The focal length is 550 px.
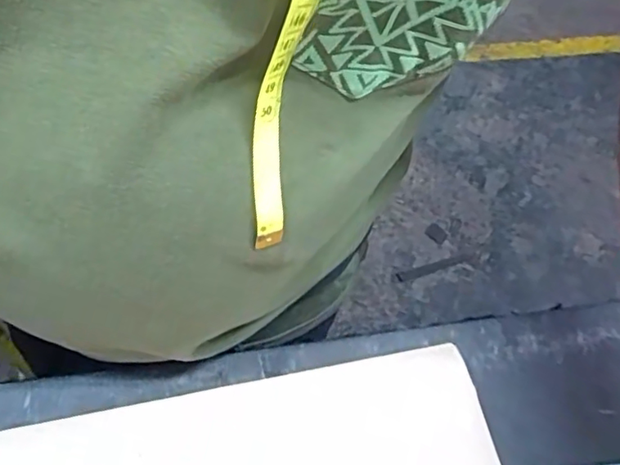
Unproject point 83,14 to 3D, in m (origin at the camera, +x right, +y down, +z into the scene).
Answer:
(-0.077, -0.073, 0.172)

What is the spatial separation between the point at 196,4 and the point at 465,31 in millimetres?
107

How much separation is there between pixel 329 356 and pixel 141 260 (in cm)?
19.2

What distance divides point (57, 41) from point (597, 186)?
1.737 m

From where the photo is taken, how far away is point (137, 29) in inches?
6.92

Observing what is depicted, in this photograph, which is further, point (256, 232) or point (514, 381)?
point (514, 381)

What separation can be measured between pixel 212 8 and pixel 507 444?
0.333 meters

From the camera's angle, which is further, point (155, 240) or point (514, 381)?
point (514, 381)

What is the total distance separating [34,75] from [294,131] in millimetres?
101

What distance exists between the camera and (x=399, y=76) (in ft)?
0.773

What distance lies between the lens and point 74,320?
25.6cm

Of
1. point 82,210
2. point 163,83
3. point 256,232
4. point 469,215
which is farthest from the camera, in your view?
point 469,215

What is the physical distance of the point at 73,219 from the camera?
20.5 centimetres

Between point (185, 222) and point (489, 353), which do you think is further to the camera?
point (489, 353)

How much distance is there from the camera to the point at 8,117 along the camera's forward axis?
0.189m

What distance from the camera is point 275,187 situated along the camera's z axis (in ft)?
0.747

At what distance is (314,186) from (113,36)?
0.341 ft

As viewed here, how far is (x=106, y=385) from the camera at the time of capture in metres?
0.338

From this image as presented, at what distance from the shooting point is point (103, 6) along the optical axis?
6.77 inches

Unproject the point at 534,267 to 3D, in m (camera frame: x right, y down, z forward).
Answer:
(0.535, 0.083, 1.508)

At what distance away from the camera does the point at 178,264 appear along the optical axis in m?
0.234

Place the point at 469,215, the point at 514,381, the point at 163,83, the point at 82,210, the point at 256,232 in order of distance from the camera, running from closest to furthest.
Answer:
the point at 163,83 < the point at 82,210 < the point at 256,232 < the point at 514,381 < the point at 469,215

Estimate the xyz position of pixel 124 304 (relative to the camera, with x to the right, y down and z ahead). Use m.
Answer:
(-0.090, 0.034, 0.252)
